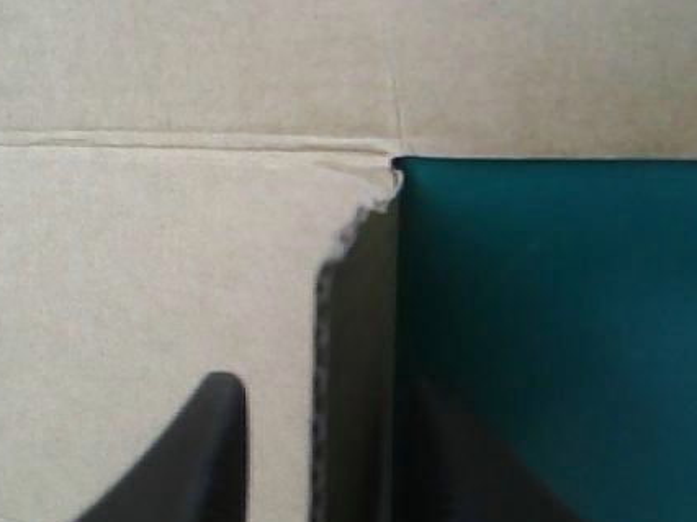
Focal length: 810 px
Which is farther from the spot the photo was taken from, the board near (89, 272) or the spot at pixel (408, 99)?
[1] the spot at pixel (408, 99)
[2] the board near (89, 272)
2
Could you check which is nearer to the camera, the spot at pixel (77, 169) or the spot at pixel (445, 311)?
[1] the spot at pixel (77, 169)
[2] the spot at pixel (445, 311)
2
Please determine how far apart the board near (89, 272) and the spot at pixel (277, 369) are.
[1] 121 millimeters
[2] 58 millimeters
2
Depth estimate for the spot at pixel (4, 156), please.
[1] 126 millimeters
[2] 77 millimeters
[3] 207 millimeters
3
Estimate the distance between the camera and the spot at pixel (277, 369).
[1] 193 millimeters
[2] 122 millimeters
1
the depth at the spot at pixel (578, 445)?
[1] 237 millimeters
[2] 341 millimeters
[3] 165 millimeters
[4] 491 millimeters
3
